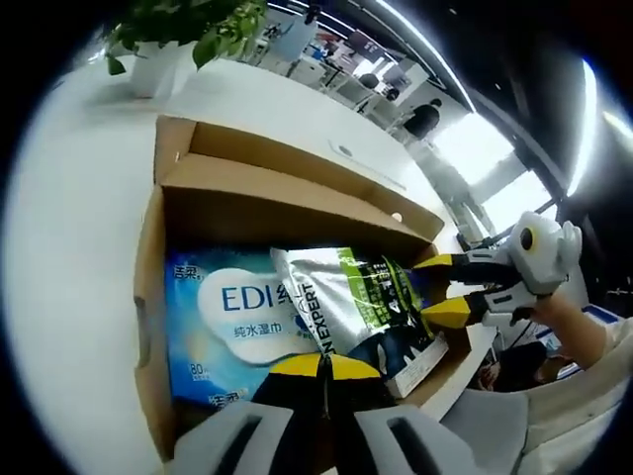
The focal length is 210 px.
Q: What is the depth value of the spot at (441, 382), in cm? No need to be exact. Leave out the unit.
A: 14
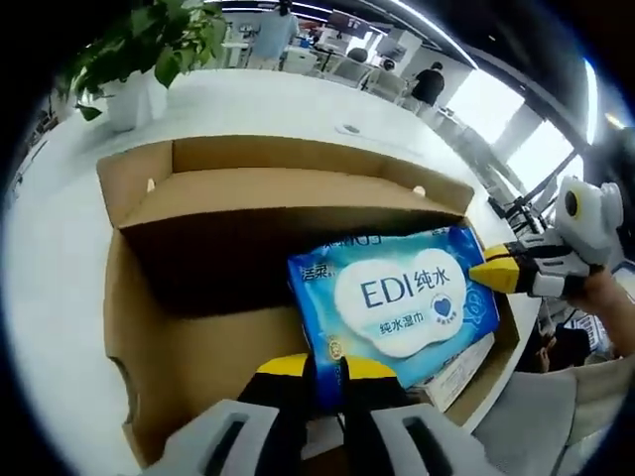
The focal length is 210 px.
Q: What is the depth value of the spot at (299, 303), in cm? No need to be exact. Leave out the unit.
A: 12
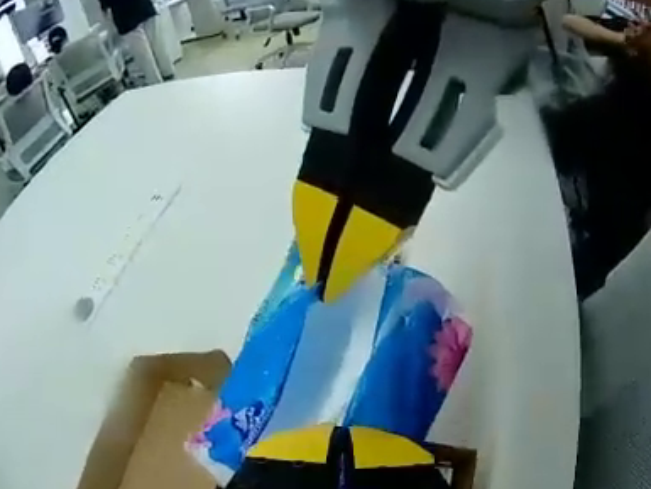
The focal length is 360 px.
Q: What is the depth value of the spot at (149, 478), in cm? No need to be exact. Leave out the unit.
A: 23
